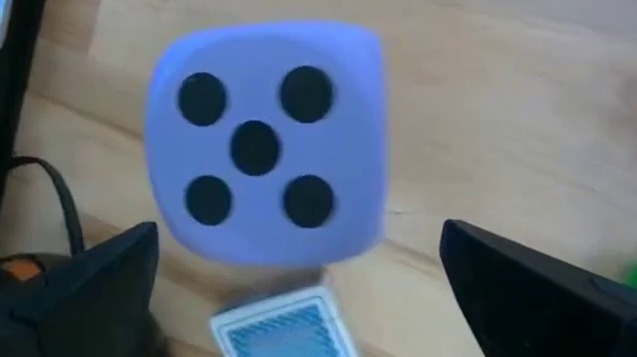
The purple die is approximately 3.0 inches in width.
